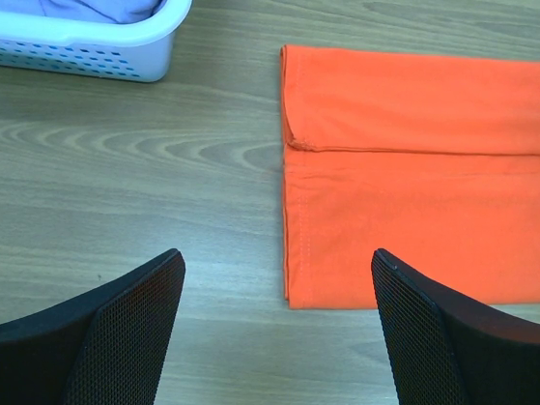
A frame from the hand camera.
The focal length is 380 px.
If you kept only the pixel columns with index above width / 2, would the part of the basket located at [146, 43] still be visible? no
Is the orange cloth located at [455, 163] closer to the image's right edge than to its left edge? yes
